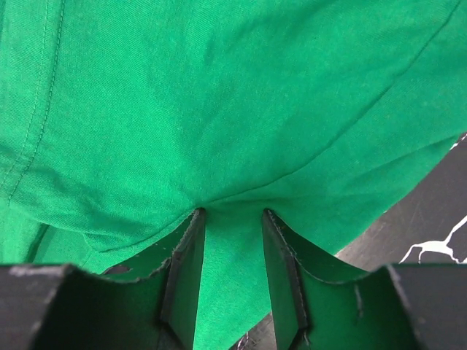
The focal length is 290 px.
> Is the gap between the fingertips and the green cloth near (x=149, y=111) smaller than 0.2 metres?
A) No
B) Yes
B
